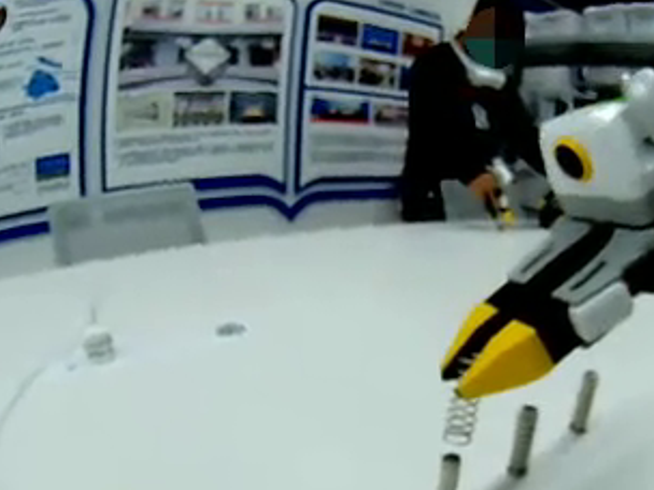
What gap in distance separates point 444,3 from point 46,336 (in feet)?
9.78

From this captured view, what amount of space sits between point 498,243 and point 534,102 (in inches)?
75.46

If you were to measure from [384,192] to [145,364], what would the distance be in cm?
241.8

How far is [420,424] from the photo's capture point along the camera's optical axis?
14.15 inches

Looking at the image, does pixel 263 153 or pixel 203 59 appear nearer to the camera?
pixel 203 59

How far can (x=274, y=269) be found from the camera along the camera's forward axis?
0.87 metres

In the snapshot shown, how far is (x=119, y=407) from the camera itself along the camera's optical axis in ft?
1.28

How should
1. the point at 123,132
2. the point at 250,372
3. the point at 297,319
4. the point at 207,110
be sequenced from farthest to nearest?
the point at 207,110 → the point at 123,132 → the point at 297,319 → the point at 250,372

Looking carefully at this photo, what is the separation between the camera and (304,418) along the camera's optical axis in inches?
14.75

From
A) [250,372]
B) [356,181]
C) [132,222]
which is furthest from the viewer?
[356,181]

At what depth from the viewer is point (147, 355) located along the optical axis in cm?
50.1

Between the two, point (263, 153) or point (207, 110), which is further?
point (263, 153)

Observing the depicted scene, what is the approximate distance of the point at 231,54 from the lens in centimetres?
214.9

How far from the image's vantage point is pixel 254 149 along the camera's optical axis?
2331 mm

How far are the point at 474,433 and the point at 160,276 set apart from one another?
67.1 centimetres

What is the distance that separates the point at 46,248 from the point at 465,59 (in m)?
1.96

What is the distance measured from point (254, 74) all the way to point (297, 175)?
1.988 ft

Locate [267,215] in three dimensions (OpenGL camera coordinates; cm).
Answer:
(-32.0, 16.0, -245.0)

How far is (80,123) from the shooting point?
6.094 feet

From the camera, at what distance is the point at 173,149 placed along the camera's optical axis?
212.1 centimetres

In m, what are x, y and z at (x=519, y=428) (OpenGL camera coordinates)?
(0.132, -0.127, -0.278)

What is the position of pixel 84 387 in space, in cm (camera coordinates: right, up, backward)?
(-26.6, -13.6, -42.3)

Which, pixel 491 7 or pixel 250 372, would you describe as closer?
pixel 250 372
